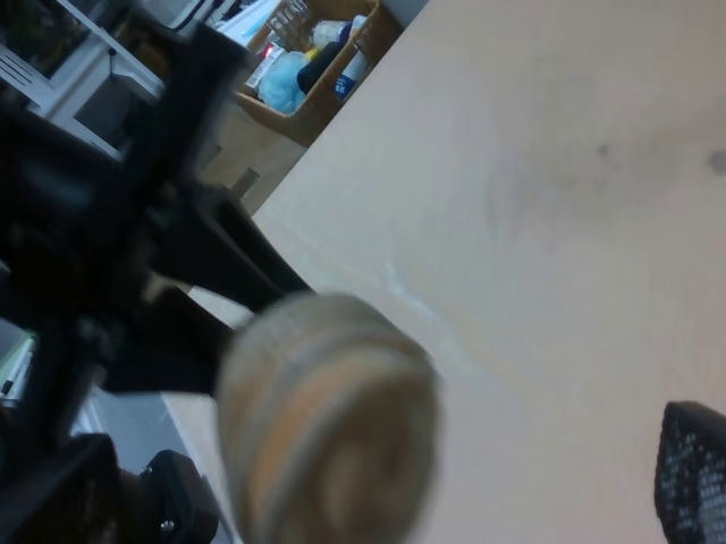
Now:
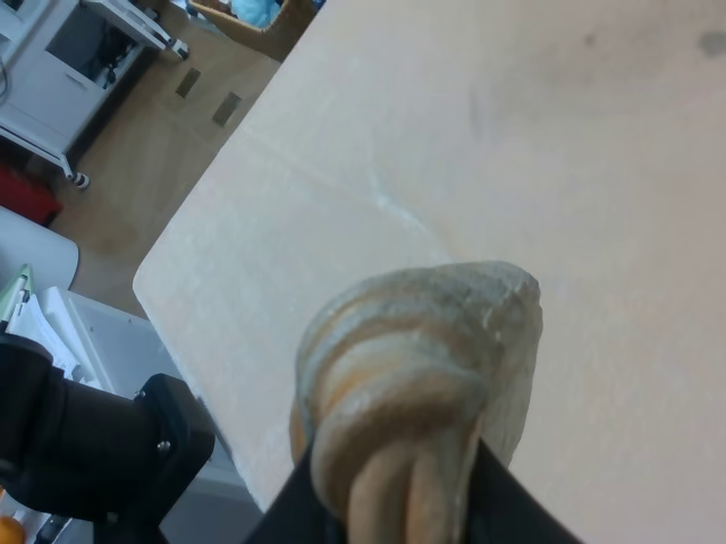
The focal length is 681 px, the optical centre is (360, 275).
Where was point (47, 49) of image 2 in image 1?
[74, 117]
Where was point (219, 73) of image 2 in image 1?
[239, 148]
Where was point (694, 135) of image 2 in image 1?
[703, 248]
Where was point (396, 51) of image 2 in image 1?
[416, 148]
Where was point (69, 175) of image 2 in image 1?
hidden
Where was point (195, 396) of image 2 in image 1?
[200, 474]
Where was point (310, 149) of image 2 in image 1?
[329, 234]
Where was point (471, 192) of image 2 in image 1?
[485, 287]
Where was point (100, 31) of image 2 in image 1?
[127, 102]
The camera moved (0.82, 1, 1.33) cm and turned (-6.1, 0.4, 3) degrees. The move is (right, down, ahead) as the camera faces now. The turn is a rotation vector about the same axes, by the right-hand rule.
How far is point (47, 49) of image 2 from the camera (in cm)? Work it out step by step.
Same point in image 1: (74, 117)
Lens distortion: small
With the camera's turn undone = (74, 117) rotated by (6.1, -0.4, -3) degrees = (50, 54)
Disparity in y = 54 - 49 = 5 px, too small to triangulate
Depth by eye: about 301.0 cm
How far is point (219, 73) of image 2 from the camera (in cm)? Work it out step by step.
Same point in image 1: (239, 148)
Lens distortion: small
With the camera's turn undone = (239, 148) rotated by (6.1, -0.4, -3) degrees = (222, 78)
Disparity in y = 78 - 73 = 5 px, too small to triangulate
Depth by eye: about 268.8 cm
